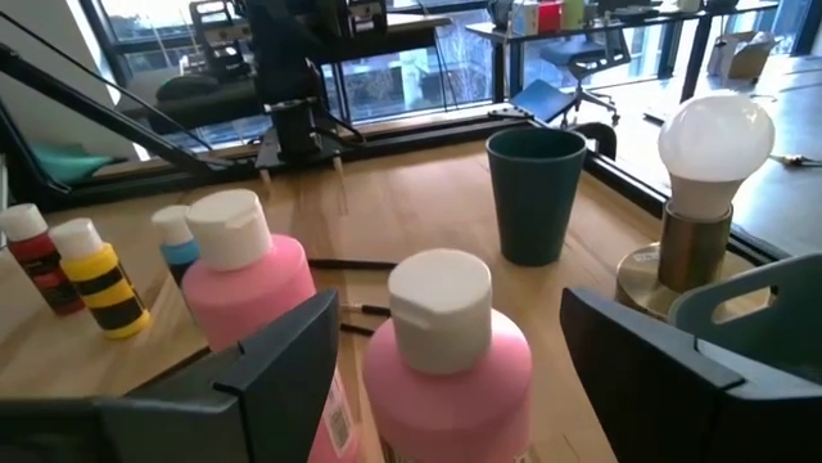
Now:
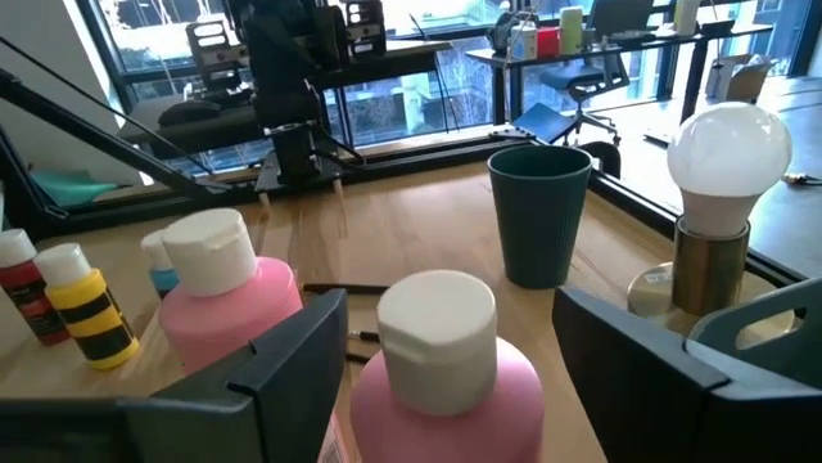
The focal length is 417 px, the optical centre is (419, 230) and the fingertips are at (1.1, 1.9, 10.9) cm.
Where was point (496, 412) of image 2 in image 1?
[489, 371]
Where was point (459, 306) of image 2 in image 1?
[459, 281]
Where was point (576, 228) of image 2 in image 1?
[569, 209]
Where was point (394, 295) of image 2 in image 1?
[402, 271]
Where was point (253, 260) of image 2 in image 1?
[268, 237]
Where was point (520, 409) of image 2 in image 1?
[510, 368]
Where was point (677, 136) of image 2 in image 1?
[669, 122]
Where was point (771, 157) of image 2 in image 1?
[754, 145]
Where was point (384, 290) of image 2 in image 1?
[391, 266]
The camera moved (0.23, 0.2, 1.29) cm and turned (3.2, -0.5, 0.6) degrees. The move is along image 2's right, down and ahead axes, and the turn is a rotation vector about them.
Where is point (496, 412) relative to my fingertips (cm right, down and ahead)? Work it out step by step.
In image 1: (489, 371)
Lens distortion: small
Without the rotation = (489, 371) rotated by (-3.2, 0.5, -0.6) degrees = (496, 397)
Disparity in y = 397 - 412 = -15 px
Pixels from centre = 397 - 230 = 167 px
Depth = (focal length * move down - pixels from centre * move ahead) / disparity = (417 * 0.2 - 167 * 1.29) / (-15) = (83.4 - 215.43) / (-15) = -132.03 / (-15) = 8.8 cm
Right of the camera = (x - centre x) * depth / focal length = (496 - 419) * 8.8 / 417 = 1.6 cm
Down from the camera = (y - centre y) * depth / focal length = (412 - 230) * 8.8 / 417 = 3.8 cm
From the fingertips = (right, down, depth) - fingertips = (1.6, 3.8, 8.8) - (1.1, 1.9, 10.9) = (0.5, 1.9, -2.1) cm
Is that point where the fingertips would close? maybe
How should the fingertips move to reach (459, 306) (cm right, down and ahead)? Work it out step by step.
In image 1: (459, 281)
Lens distortion: small
Without the rotation = (459, 281) rotated by (-3.2, 0.5, -0.6) degrees = (464, 304)
Disparity in x = 464 - 459 = 5 px, too small to triangulate
Depth ≈ 8.8 cm
Right of the camera = (x - centre x) * depth / focal length = (459 - 419) * 8.8 / 417 = 0.8 cm
Down from the camera = (y - centre y) * depth / focal length = (306 - 230) * 8.8 / 417 = 1.6 cm
From the fingertips = (right, down, depth) - fingertips = (0.8, 1.6, 8.8) - (1.1, 1.9, 10.9) = (-0.3, -0.3, -2.1) cm
Is that point where the fingertips would close? yes
